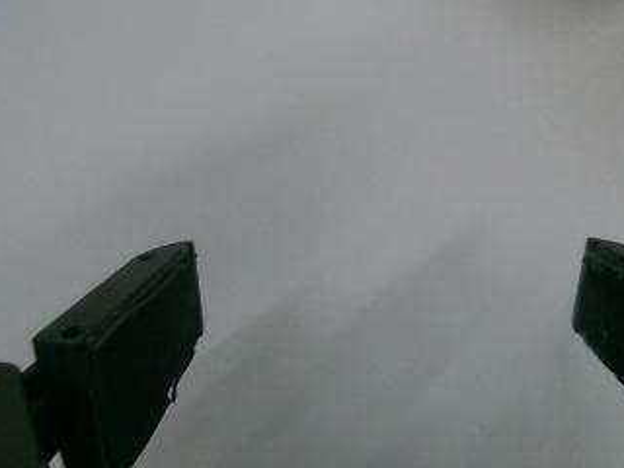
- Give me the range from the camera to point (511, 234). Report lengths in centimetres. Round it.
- 14cm
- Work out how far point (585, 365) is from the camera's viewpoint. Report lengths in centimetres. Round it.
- 12cm
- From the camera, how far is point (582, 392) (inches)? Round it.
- 5in
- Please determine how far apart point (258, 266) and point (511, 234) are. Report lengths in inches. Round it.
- 3in
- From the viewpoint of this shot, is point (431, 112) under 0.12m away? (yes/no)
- no
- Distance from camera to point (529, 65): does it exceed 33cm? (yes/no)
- no
